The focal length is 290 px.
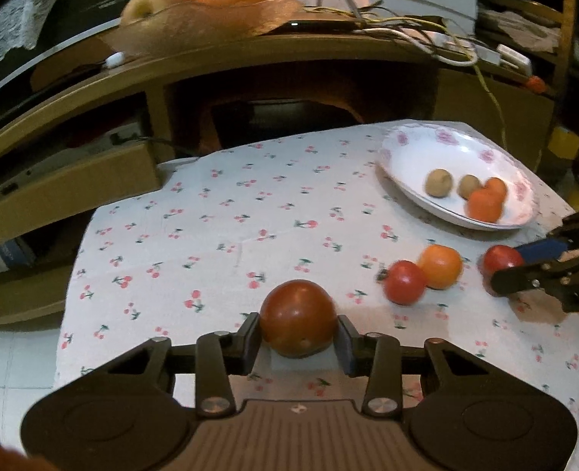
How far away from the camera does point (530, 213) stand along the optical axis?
0.644 ft

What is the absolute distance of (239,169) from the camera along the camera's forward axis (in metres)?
0.30

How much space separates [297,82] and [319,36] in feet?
0.36

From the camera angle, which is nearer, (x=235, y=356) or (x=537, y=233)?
(x=235, y=356)

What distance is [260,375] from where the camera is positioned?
14.9 cm

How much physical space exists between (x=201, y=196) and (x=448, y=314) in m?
0.24

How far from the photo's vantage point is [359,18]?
403 millimetres

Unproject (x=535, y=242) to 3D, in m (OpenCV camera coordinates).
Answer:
(0.187, 0.001, 0.156)

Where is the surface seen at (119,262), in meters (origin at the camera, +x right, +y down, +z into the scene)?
(-0.146, 0.021, 0.211)

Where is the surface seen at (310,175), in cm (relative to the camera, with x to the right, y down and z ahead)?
(2.1, -6.3, 29.1)

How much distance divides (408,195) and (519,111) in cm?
49.3

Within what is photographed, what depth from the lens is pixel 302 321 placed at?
0.13 metres

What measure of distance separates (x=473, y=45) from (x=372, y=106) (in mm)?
329

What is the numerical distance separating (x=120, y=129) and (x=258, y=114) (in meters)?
0.21

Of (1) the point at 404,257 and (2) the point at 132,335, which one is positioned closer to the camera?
(2) the point at 132,335

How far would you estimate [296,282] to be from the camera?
5.49 inches

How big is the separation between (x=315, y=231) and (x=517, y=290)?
0.539 feet

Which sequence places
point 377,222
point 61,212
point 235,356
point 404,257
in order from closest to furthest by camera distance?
point 235,356, point 404,257, point 377,222, point 61,212

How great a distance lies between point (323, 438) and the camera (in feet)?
0.15

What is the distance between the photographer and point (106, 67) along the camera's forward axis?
0.36m

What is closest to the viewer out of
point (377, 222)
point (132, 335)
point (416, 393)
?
point (416, 393)

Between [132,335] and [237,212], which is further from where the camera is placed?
[237,212]

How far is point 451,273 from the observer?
170 mm
